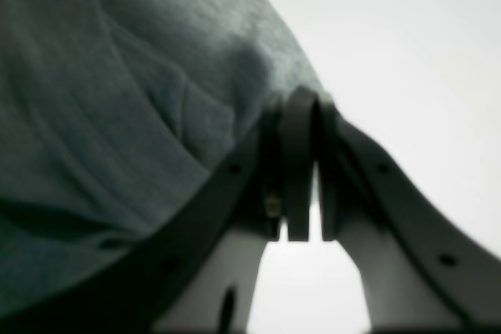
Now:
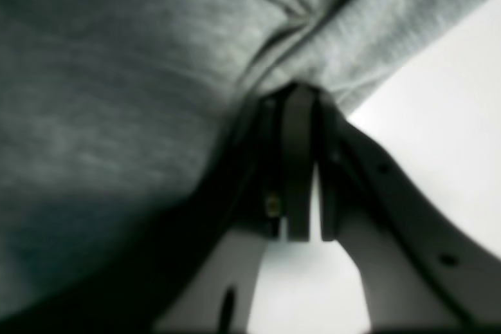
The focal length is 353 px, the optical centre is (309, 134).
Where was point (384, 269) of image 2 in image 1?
on the gripper
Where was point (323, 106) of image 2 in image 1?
on the gripper
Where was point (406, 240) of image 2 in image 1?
on the gripper
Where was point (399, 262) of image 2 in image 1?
on the gripper
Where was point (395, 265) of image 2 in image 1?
on the gripper
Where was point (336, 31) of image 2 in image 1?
hidden
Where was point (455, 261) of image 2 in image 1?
on the gripper
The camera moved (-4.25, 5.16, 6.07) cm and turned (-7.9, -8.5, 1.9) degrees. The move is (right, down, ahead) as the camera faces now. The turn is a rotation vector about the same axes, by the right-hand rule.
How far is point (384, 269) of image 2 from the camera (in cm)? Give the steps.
Match in image 1: it moves with the camera, so can't triangulate
Depth ~ 7.1 cm
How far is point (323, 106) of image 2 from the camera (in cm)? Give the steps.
Match in image 1: it moves with the camera, so can't triangulate
Depth ~ 10.0 cm
